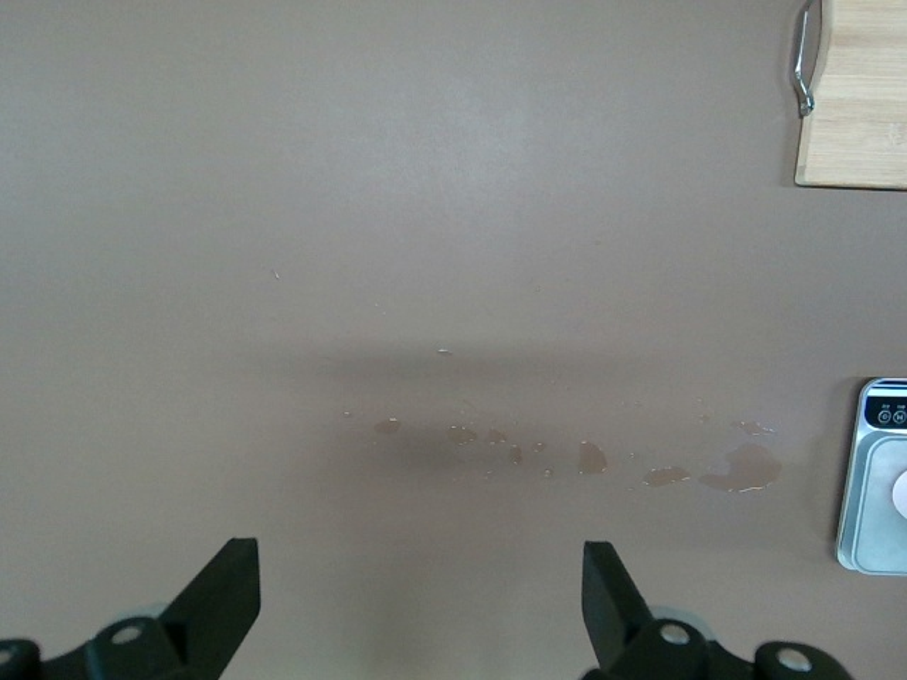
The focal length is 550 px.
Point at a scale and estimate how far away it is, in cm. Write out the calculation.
Position in the image: (872, 496)
Edges: (871, 380), (871, 574)
Apparent size = 574 − 380 = 194 px
True size ≈ 19.5 cm
Depth = focal length × true size / apparent size = 550 × 19.5 / 194 = 55.3 cm
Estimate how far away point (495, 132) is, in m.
0.502
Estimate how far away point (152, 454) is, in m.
0.569
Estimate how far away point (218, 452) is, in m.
0.568
